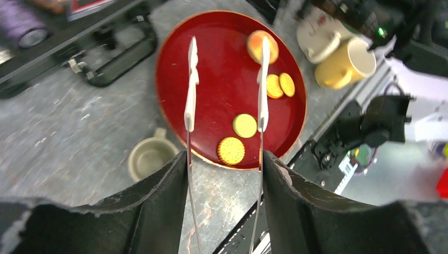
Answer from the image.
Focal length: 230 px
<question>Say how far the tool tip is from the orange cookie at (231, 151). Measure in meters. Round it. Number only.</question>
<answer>0.25</answer>
